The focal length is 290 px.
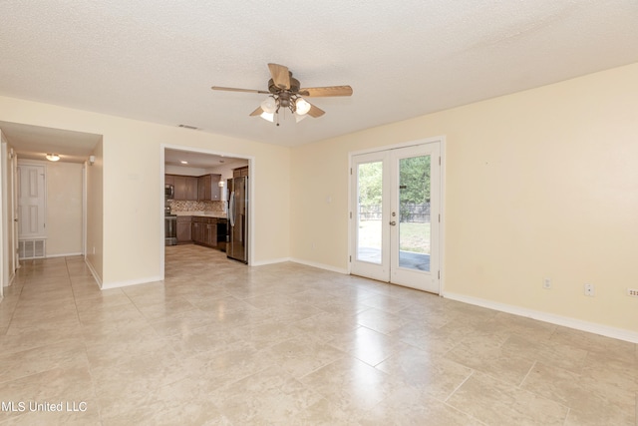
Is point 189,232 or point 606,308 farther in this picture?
point 189,232

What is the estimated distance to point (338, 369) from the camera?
2229 mm

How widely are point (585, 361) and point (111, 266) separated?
5.74 m

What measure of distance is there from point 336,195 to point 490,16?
3823 millimetres

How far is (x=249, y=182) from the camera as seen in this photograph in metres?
6.12

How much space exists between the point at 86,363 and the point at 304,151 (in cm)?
502

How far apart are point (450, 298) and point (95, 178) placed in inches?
249

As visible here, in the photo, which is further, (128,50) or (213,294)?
(213,294)

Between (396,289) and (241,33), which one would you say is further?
(396,289)

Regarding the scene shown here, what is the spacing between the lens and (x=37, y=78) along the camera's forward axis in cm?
304

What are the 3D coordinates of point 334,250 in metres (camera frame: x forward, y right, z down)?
(5.69, 0.30, 0.75)

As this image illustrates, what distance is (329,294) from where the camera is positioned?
13.6ft

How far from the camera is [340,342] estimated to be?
2.68m

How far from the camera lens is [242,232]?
6.40 metres

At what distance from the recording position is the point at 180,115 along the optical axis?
4289 mm

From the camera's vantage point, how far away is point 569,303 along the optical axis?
10.1ft

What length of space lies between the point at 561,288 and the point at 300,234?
451 centimetres

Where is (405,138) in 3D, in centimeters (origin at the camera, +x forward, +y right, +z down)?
(449, 134, -116)

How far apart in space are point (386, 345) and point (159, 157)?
14.7ft

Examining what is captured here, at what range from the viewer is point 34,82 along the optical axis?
10.3ft

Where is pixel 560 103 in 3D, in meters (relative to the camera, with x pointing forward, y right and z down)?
(3.11, 2.60, -1.18)

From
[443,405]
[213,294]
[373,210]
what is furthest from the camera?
[373,210]

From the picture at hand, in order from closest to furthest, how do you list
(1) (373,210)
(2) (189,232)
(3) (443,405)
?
(3) (443,405)
(1) (373,210)
(2) (189,232)
